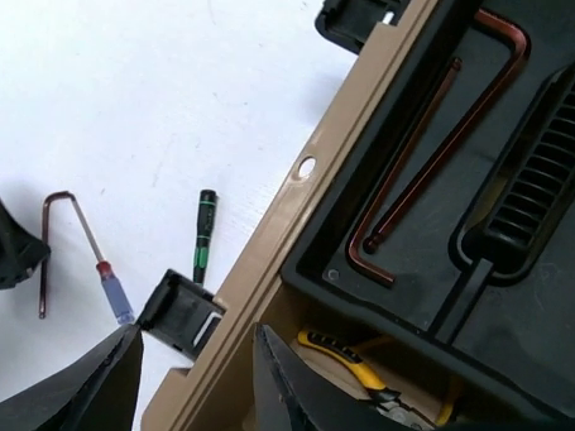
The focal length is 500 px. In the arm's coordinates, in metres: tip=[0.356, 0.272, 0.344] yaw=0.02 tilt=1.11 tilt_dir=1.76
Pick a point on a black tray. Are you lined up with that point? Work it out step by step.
Black tray: pixel (538, 339)
Where the gripper would land if lowered straight down: (325, 365)
Offset right in the picture ≈ 0.143 m
Offset up in the picture ≈ 0.012 m
Picture right, in the arm's axes = (cos(yaw), sin(yaw)) = (cos(0.02), sin(0.02)) = (1.000, 0.020)
Picture up, in the arm's axes = (-sin(yaw), cos(yaw)) = (-0.020, 1.000)
Move = offset right × picture right + offset up × picture up = 0.143 × (1.000, 0.020) + 0.012 × (-0.020, 1.000) = (0.143, 0.015) m
Target = tip + move = (0.356, 0.272) + (0.143, 0.015) = (0.499, 0.287) m
Length of the move = √(0.143² + 0.015²) = 0.144 m
Lined up (within 0.02 m)? 0.144 ≥ 0.02, so no
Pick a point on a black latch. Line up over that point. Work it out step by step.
Black latch: pixel (182, 316)
Where the gripper would land if lowered straight down: (325, 365)
Offset right in the picture ≈ -0.087 m
Offset up in the picture ≈ 0.032 m
Picture right, in the arm's axes = (cos(yaw), sin(yaw)) = (cos(0.02), sin(0.02)) = (1.000, 0.020)
Picture up, in the arm's axes = (-sin(yaw), cos(yaw)) = (-0.020, 1.000)
Move = offset right × picture right + offset up × picture up = -0.087 × (1.000, 0.020) + 0.032 × (-0.020, 1.000) = (-0.088, 0.030) m
Target = tip + move = (0.356, 0.272) + (-0.088, 0.030) = (0.268, 0.302) m
Length of the move = √((-0.088)² + 0.030²) = 0.093 m
Lined up before moving (within 0.02 m)? 0.093 ≥ 0.02, so no
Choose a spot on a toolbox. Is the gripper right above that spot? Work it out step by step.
Toolbox: pixel (446, 240)
Where the gripper would land if lowered straight down: (325, 365)
Offset right in the picture ≈ 0.096 m
Offset up in the picture ≈ 0.076 m
Picture right, in the arm's axes = (cos(yaw), sin(yaw)) = (cos(0.02), sin(0.02)) = (1.000, 0.020)
Picture up, in the arm's axes = (-sin(yaw), cos(yaw)) = (-0.020, 1.000)
Move = offset right × picture right + offset up × picture up = 0.096 × (1.000, 0.020) + 0.076 × (-0.020, 1.000) = (0.094, 0.078) m
Target = tip + move = (0.356, 0.272) + (0.094, 0.078) = (0.450, 0.350) m
Length of the move = √(0.094² + 0.078²) = 0.122 m
Lined up (within 0.02 m)? 0.122 ≥ 0.02, so no
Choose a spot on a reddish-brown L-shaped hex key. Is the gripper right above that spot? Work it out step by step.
Reddish-brown L-shaped hex key: pixel (490, 23)
Where the gripper would land if lowered straight down: (325, 365)
Offset right in the picture ≈ 0.133 m
Offset up in the picture ≈ 0.220 m
Picture right, in the arm's axes = (cos(yaw), sin(yaw)) = (cos(0.02), sin(0.02)) = (1.000, 0.020)
Picture up, in the arm's axes = (-sin(yaw), cos(yaw)) = (-0.020, 1.000)
Move = offset right × picture right + offset up × picture up = 0.133 × (1.000, 0.020) + 0.220 × (-0.020, 1.000) = (0.129, 0.223) m
Target = tip + move = (0.356, 0.272) + (0.129, 0.223) = (0.485, 0.495) m
Length of the move = √(0.129² + 0.223²) = 0.258 m
Lined up (within 0.02 m)? 0.258 ≥ 0.02, so no
